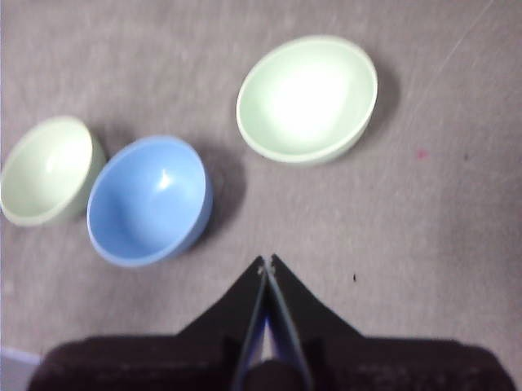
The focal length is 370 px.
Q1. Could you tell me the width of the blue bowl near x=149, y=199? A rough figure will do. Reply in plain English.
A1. From the image, the width of the blue bowl near x=149, y=199 is estimated at 14 centimeters.

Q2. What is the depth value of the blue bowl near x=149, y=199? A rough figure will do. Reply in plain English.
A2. The camera is separated from the blue bowl near x=149, y=199 by 43 centimeters.

